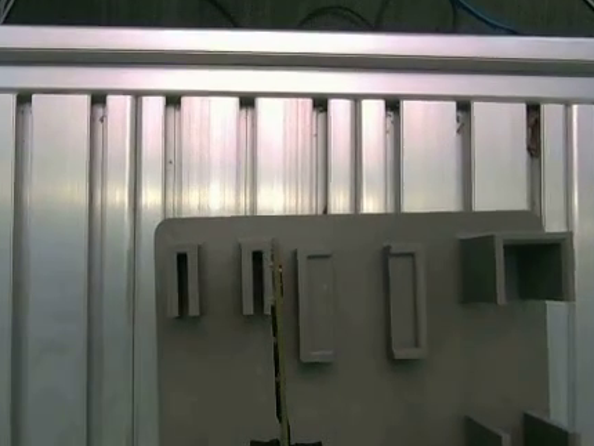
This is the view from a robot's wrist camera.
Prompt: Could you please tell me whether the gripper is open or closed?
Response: The gripper appears to be closed on a thin board seen edge-on.

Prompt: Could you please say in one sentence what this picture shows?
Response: It shows a gray plate with several raised slots and holders, lying on a ribbed silver metal surface.

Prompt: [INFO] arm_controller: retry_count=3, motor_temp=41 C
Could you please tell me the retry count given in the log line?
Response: The retry count is 3.

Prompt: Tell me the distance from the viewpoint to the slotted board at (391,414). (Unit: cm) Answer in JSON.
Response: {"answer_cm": 28.6}

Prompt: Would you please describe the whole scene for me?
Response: A gray plate with narrow slotted holders, shallow rectangular frames and a box-like holder on the right rests on a grooved silver metal surface. A thin board, seen edge-on, extends up from the bottom edge in front of the plate. Along the top, beyond a metal rail, there is a dark area with some cables, one of them blue.

